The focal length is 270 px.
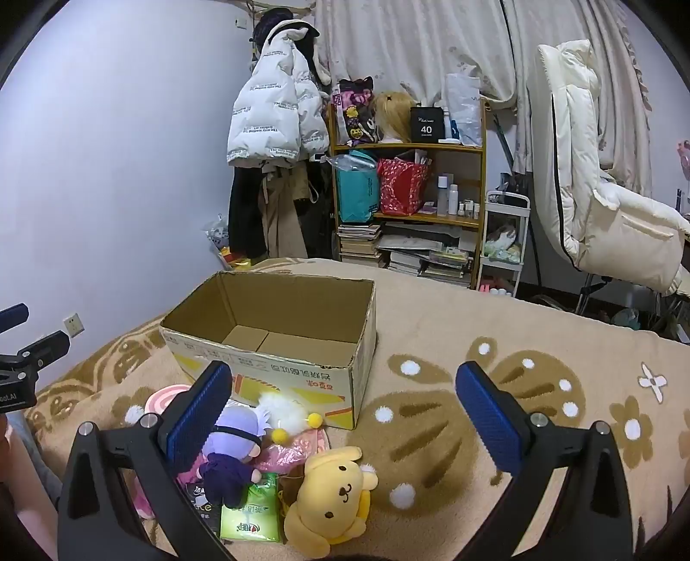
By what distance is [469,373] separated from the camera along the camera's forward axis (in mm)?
88

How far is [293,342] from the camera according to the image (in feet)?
1.28

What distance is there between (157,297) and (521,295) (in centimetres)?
182.9

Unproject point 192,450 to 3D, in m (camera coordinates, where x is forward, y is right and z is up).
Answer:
(0.064, -0.049, -0.054)

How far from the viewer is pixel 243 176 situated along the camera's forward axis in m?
1.09

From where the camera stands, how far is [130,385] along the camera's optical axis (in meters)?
0.29

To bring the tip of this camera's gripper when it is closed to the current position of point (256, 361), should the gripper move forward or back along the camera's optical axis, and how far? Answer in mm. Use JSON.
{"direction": "forward", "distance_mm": 99}

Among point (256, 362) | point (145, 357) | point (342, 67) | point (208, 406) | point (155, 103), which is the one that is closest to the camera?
point (208, 406)

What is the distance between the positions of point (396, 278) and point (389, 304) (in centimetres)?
12.1

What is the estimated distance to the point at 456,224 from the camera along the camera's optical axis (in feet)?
3.37

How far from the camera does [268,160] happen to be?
0.99 metres

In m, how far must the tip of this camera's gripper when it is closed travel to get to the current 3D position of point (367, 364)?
0.18

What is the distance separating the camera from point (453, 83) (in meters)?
0.77

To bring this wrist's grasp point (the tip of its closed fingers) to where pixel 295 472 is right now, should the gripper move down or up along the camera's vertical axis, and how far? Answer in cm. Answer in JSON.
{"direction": "down", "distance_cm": 13.1}

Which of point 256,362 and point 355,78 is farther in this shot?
point 355,78

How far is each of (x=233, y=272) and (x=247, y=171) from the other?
0.91 m

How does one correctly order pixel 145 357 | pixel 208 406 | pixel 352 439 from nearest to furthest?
pixel 208 406
pixel 352 439
pixel 145 357

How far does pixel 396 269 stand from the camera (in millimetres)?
1234

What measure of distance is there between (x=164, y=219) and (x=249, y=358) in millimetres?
1172

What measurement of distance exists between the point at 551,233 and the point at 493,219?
42.6cm

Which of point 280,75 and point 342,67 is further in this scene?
point 342,67

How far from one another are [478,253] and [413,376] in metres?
0.88

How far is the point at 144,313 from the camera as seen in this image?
1029 millimetres

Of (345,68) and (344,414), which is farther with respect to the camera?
(345,68)

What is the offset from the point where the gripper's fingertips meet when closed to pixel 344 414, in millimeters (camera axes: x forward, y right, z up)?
(118, 0, -92)

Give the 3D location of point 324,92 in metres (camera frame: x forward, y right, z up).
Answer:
(1.101, -0.103, 0.996)

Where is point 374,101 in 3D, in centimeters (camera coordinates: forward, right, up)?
(99.7, 13.7, 84.0)
